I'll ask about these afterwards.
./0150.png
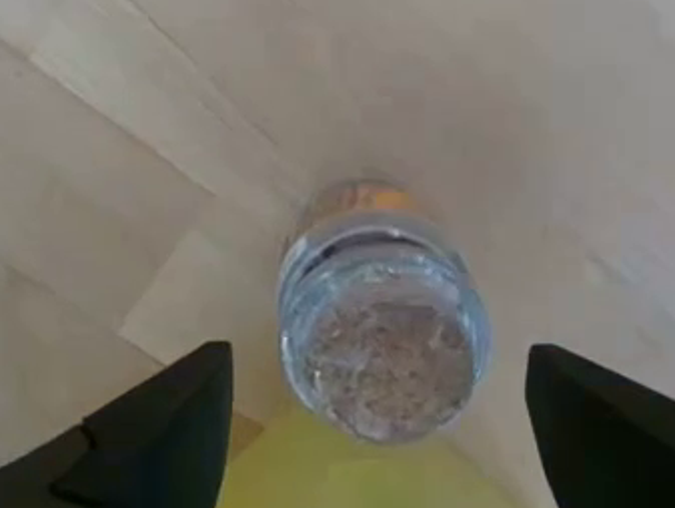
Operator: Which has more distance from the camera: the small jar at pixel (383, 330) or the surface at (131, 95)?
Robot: surface at (131, 95)
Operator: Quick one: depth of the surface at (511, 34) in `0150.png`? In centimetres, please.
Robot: 15.2
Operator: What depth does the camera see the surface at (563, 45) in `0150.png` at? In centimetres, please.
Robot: 15.3
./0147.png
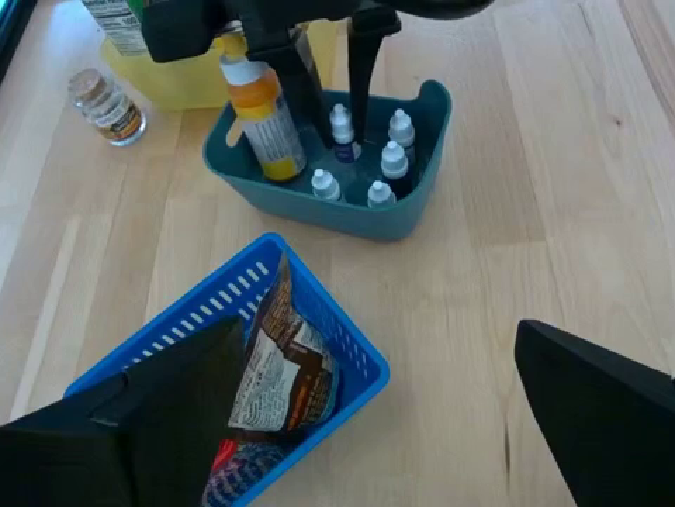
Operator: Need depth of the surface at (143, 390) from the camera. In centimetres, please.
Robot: 6.8
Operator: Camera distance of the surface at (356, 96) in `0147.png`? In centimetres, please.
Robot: 27.4
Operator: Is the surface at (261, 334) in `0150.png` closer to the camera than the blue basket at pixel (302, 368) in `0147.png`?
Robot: yes
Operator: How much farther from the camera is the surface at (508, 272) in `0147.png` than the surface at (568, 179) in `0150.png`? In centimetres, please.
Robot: 12.3
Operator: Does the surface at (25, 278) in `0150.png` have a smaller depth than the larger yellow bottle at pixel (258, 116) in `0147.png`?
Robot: yes
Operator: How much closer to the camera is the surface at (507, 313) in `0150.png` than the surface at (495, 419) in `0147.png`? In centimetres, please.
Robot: 7.5
